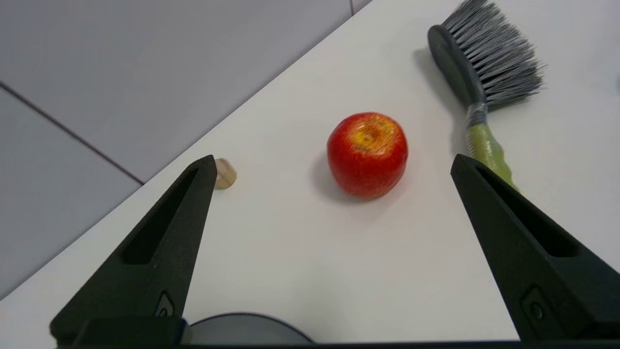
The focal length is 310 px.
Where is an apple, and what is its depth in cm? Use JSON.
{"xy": [367, 154], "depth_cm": 27.8}
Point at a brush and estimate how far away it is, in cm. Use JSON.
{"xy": [477, 91], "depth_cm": 31.8}
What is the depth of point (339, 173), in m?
0.298
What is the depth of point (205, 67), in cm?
39.2
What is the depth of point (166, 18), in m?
0.333
